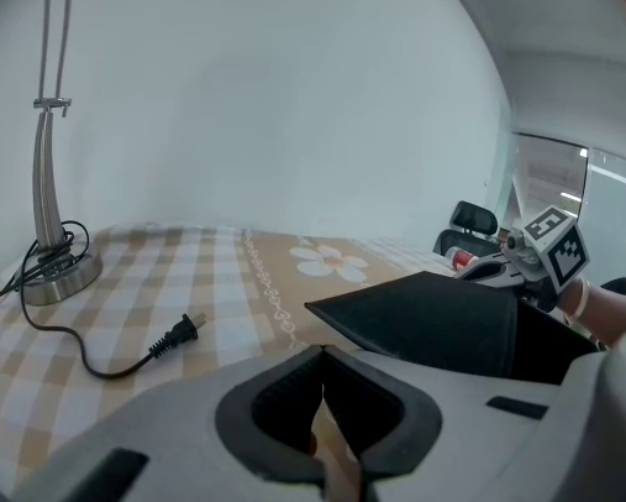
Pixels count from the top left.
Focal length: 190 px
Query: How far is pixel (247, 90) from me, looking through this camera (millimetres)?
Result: ~334mm
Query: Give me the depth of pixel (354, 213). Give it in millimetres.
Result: ~605mm
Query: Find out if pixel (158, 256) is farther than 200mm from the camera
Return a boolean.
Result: true
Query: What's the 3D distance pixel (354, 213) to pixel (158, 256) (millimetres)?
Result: ~544mm
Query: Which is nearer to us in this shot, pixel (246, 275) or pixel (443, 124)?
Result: pixel (246, 275)
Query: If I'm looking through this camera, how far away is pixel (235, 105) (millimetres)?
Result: ~338mm
